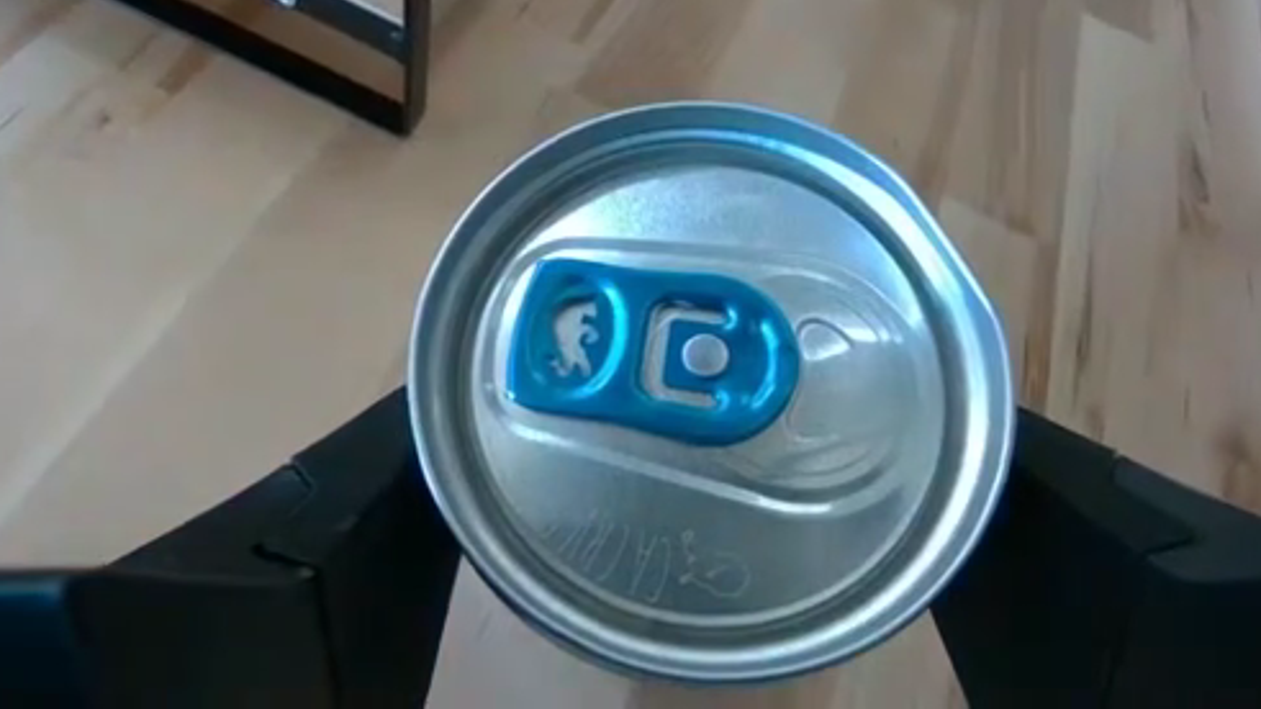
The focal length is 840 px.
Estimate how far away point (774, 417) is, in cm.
7.7
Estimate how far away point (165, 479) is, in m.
0.183
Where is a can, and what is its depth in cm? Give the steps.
Pixel: (715, 386)
Endpoints: (541, 148), (872, 644)
Size in the image = √((872 − 541)² + (644 − 148)²) = 596 px
Actual size ≈ 5.5 cm
Depth = focal length × actual size / size in the image = 840 × 5.5 / 596 = 7.8 cm
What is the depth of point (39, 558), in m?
0.169
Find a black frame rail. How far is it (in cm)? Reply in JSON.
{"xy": [389, 37], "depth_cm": 21.2}
